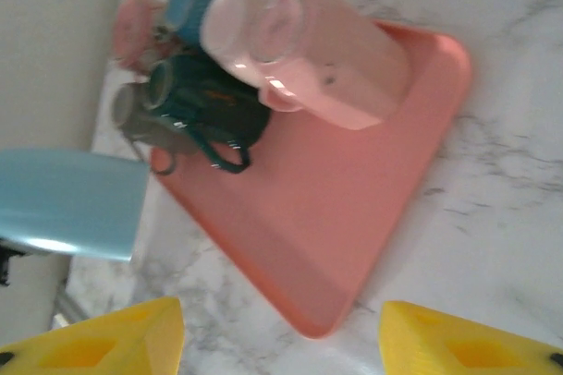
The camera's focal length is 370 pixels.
What horizontal direction, left or right, takes the pink tray at x=304, y=222 to the pink mug at x=138, y=46 in this picture? Answer: Left
Someone wants to drag the pink tray at x=304, y=222 to the dark mug at x=193, y=95. Do they drag it right or left in the picture? Answer: Left
In this photo, which way must the dark mug at x=193, y=95 travel vertically to reach the pink tray at x=304, y=222: up or down? Answer: Down
To head to the pink mug at x=138, y=46, should the pink tray at x=304, y=222 move down or up in the image? Answer: Up
